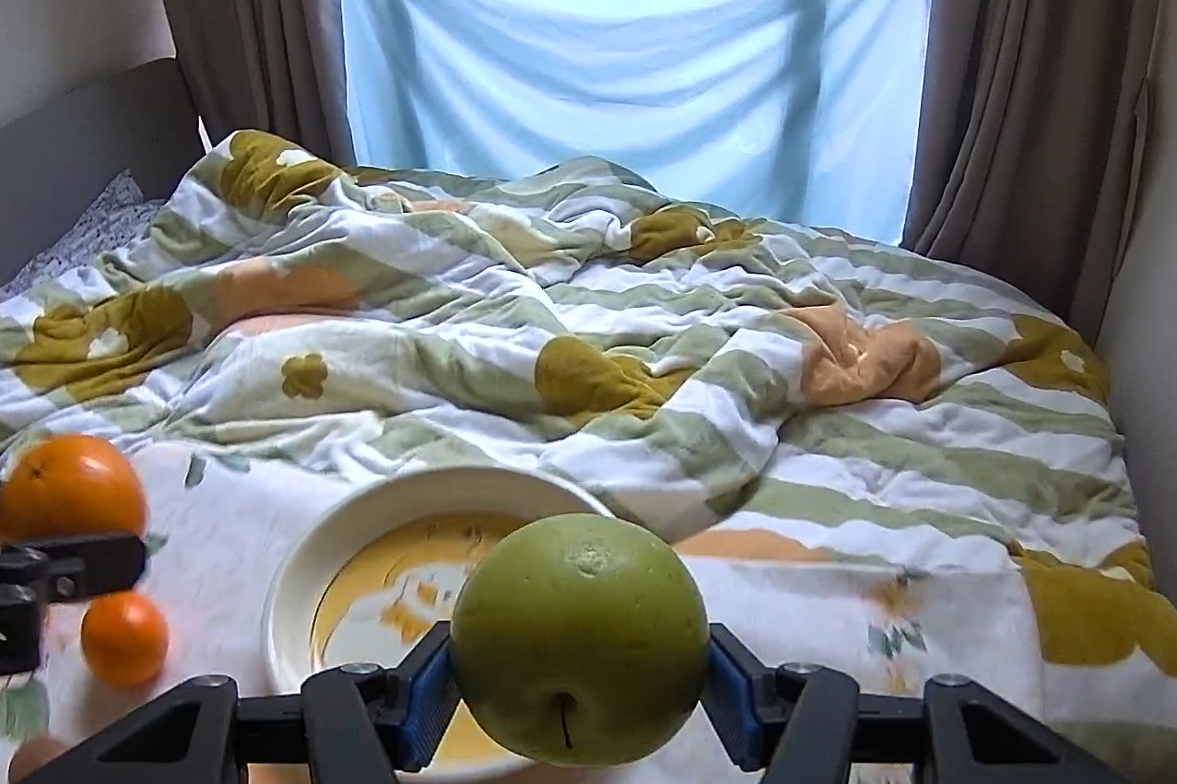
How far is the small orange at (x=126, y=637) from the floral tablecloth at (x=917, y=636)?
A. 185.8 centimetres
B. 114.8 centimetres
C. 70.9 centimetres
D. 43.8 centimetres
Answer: D. 43.8 centimetres
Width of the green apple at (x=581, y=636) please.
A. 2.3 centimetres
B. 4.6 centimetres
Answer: B. 4.6 centimetres
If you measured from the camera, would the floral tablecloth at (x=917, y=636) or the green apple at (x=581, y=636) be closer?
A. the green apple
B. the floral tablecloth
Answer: A. the green apple
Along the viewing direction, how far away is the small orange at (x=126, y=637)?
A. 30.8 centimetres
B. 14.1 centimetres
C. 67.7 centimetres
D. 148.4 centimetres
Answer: A. 30.8 centimetres
